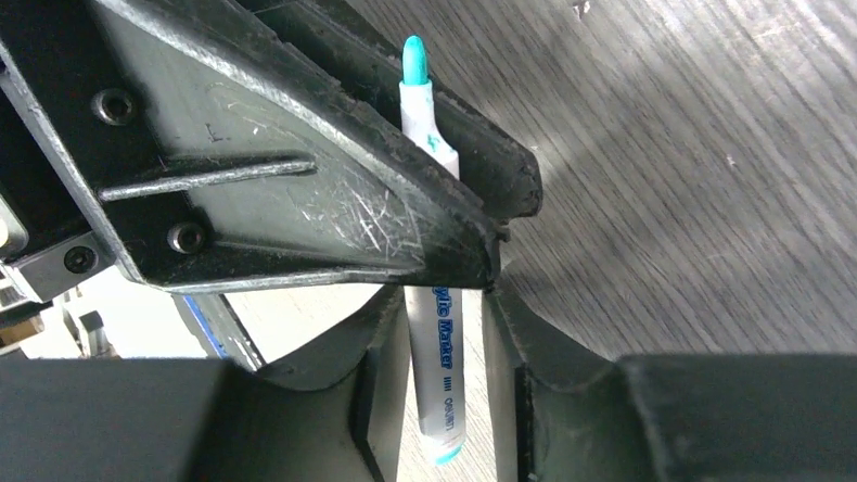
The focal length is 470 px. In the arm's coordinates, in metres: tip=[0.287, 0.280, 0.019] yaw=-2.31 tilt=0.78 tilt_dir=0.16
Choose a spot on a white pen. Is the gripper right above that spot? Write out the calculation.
White pen: at (439, 363)
Going straight down, the gripper lands at: (463, 271)
Offset right in the image ≈ 0.022 m (measured parallel to the ground, though from here the point appears left of the landing spot)
Offset up in the image ≈ 0.000 m
Image right, in the arm's axes = (cos(yaw), sin(yaw)) = (cos(-2.31), sin(-2.31)) = (-0.674, -0.739)
Image up, in the arm's axes = (-sin(yaw), cos(yaw)) = (0.739, -0.674)
Move = offset right · image right + offset up · image up = 0.022 · (-0.674, -0.739) + 0.000 · (0.739, -0.674) = (-0.015, -0.016) m
Target = tip + move = (0.287, 0.280) + (-0.015, -0.016) = (0.272, 0.264) m
Length of the move = √((-0.015)² + (-0.016)²) = 0.022 m
Lined up (within 0.02 m)? 0.022 ≥ 0.02, so no
